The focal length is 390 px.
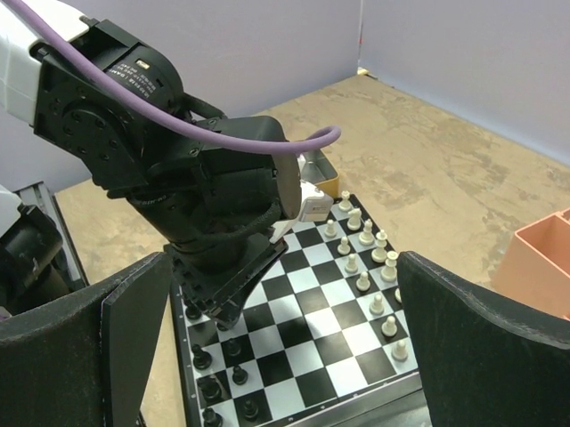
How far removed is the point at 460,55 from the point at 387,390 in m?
0.626

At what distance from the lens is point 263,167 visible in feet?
0.787

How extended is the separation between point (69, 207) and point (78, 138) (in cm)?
45.7

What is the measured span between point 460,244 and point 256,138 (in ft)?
1.259

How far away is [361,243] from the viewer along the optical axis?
19.69 inches

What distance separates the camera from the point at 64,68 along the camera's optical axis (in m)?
0.207

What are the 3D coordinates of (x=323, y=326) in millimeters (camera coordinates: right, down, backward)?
(42, 122, -418)

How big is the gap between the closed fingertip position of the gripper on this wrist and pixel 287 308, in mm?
302

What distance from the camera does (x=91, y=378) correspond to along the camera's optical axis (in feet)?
0.292

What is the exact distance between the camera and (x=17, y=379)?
0.065m

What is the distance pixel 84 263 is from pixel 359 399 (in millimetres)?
403

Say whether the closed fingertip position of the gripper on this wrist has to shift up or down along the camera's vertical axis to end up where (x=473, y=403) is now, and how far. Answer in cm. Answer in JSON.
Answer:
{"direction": "down", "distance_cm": 2.7}

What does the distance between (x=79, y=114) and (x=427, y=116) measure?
0.680m

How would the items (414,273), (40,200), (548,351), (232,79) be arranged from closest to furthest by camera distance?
(548,351) < (414,273) < (40,200) < (232,79)

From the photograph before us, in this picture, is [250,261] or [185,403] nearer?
[250,261]

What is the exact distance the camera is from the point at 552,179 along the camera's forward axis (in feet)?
1.955

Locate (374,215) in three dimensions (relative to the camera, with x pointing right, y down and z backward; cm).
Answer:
(13.0, 0.3, -56.3)

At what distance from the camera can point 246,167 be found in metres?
0.242

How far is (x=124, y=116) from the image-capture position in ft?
0.724

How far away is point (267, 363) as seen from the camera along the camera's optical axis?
39.1 centimetres

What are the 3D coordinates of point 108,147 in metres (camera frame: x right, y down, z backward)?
(-0.104, -0.039, -0.228)

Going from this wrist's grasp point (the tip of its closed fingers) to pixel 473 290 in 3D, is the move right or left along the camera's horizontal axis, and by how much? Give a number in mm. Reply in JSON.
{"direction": "right", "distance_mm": 50}

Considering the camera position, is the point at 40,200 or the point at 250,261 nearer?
the point at 250,261

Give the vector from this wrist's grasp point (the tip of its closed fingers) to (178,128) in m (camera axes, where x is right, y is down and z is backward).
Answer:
(-0.058, -0.065, -0.067)

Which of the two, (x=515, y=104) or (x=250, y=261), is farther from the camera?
(x=515, y=104)

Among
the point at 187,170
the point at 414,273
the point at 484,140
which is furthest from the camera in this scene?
the point at 484,140

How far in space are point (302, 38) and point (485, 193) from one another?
19.34 inches
